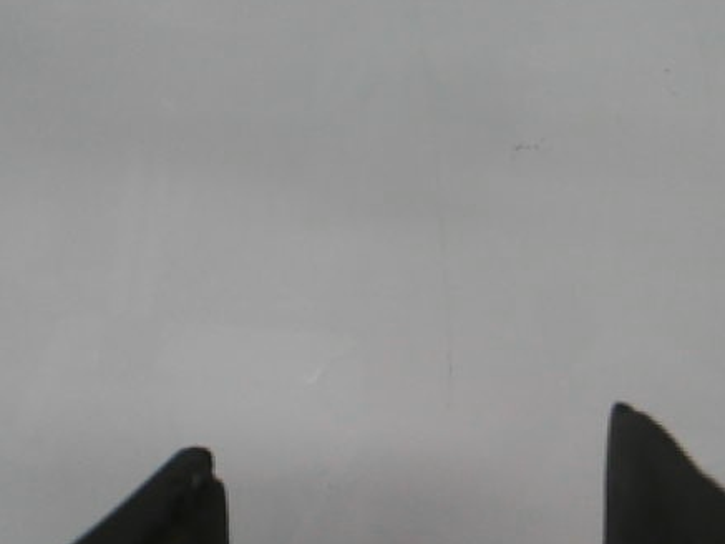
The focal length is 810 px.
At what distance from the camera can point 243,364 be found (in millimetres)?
344

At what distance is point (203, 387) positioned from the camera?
1.153 ft

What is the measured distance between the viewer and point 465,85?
11.07 inches

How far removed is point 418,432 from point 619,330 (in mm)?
95

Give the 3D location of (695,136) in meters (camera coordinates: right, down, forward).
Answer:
(0.116, -0.047, 0.281)

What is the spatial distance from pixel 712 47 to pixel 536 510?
20.8 centimetres

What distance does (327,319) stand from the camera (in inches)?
12.96

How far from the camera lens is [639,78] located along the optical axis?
0.898 ft

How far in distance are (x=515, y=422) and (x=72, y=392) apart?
19.0cm

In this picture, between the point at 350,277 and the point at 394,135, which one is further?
the point at 350,277

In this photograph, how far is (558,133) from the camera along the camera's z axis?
0.935 ft

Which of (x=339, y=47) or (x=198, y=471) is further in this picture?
(x=339, y=47)

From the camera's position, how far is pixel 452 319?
12.71 inches

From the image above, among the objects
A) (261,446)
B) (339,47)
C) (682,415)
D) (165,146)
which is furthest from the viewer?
(261,446)

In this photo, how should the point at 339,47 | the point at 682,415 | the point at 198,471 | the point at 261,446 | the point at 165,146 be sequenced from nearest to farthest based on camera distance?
the point at 198,471 → the point at 339,47 → the point at 165,146 → the point at 682,415 → the point at 261,446

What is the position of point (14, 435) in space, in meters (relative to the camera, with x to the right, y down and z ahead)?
(-0.155, 0.073, 0.374)

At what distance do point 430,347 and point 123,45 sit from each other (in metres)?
0.160

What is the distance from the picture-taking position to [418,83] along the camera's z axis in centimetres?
28.3

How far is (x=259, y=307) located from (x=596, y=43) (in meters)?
0.161

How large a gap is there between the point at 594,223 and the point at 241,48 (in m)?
0.141

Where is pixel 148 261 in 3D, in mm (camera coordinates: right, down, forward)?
(-84, -4, 327)

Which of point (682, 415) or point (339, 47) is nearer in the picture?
point (339, 47)

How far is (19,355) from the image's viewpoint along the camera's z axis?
1.161ft
